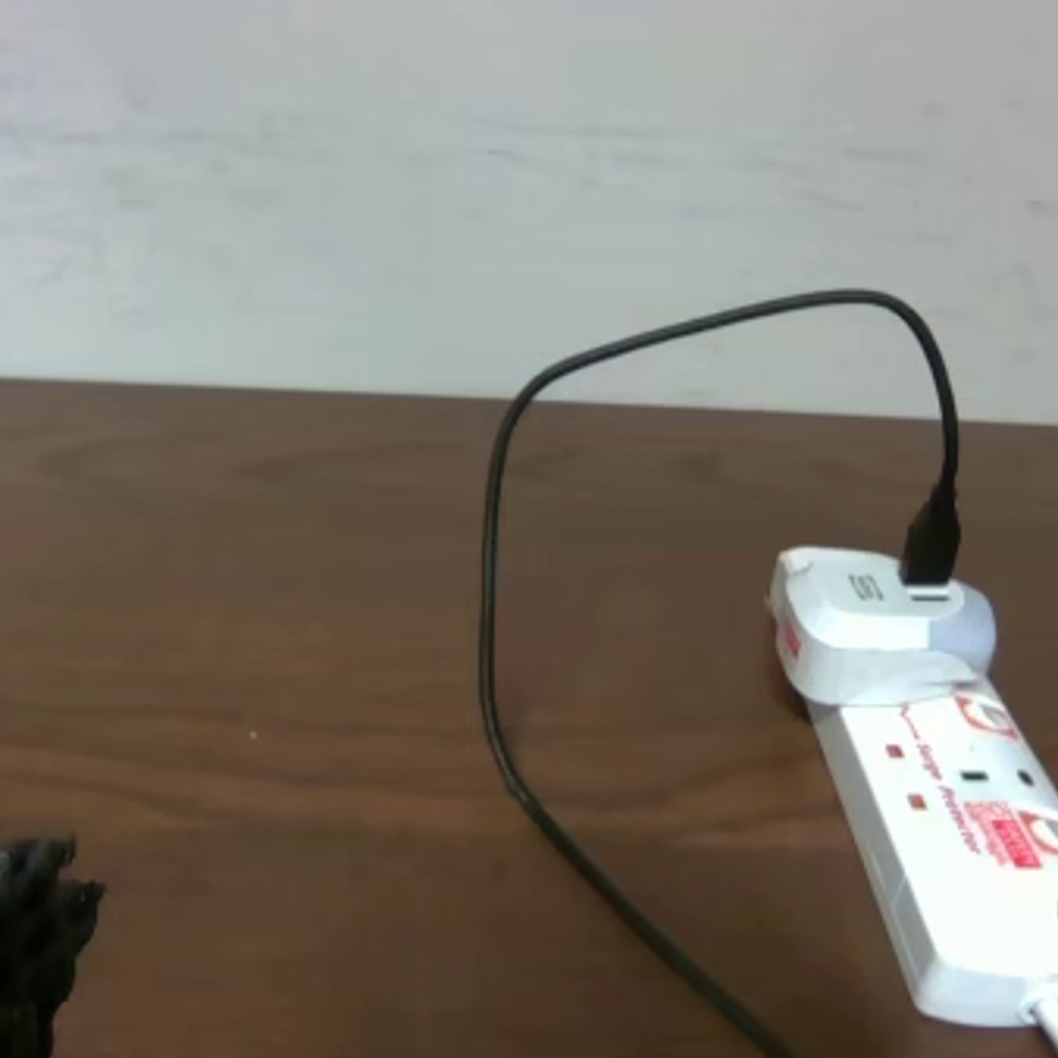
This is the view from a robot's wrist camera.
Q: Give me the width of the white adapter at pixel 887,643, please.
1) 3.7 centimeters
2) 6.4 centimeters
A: 2
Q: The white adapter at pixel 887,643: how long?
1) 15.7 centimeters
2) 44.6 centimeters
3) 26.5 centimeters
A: 1
